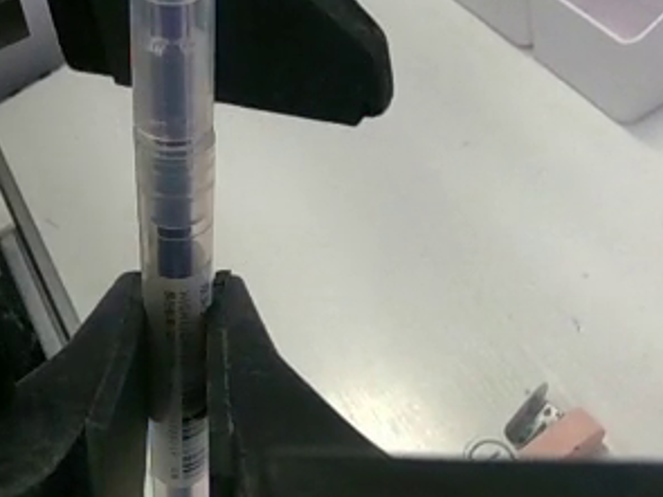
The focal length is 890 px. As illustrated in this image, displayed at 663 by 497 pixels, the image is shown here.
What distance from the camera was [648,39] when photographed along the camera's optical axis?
50.7 centimetres

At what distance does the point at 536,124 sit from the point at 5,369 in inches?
20.74

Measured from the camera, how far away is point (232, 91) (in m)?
0.139

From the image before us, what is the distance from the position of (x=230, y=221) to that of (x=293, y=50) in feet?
1.516

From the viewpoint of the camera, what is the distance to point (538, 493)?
3.5 cm

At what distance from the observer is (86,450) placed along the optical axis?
7.9cm

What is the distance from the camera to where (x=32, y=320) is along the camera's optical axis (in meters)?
0.566

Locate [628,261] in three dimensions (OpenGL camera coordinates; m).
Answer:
(0.161, -0.006, -0.512)

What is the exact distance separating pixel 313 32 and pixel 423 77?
0.511 m

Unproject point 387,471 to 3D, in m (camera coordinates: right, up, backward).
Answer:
(0.002, -0.008, -0.035)

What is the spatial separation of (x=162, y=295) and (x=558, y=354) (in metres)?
0.396

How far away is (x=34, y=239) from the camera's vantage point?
0.613 meters

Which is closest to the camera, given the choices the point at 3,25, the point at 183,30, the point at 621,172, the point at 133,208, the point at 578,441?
the point at 183,30

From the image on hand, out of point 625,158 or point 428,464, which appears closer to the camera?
point 428,464

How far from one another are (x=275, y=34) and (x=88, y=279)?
19.00 inches

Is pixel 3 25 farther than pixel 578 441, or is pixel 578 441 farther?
pixel 578 441

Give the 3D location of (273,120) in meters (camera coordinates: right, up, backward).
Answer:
(-0.043, 0.092, -0.631)

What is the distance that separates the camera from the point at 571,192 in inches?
21.45

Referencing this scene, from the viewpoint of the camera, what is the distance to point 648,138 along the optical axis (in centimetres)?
55.6

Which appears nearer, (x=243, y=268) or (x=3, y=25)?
(x=3, y=25)

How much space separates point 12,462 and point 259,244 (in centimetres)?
49.9

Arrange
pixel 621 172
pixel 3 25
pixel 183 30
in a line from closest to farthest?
pixel 183 30
pixel 3 25
pixel 621 172

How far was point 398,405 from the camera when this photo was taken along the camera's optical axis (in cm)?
48.9
